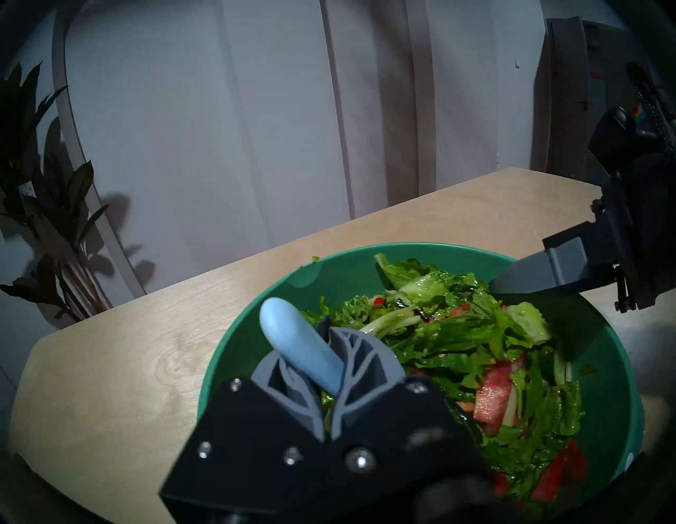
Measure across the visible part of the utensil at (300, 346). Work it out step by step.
Physical size ≈ 1.6 cm
Opposite edges: (285, 360), (317, 332)
Size in the image = √((317 − 285)² + (360 − 332)²) = 43 px
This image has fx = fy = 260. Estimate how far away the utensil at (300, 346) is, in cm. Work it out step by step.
Distance from the camera = focal length × physical size ÷ size in the image = 260 × 1.6 ÷ 43 = 9.7 cm
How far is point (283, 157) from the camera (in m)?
1.326
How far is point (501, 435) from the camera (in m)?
0.111
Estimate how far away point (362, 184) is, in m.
1.847
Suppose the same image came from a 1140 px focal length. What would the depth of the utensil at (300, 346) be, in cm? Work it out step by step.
Distance from the camera = focal length × physical size ÷ size in the image = 1140 × 1.6 ÷ 43 = 42.4 cm
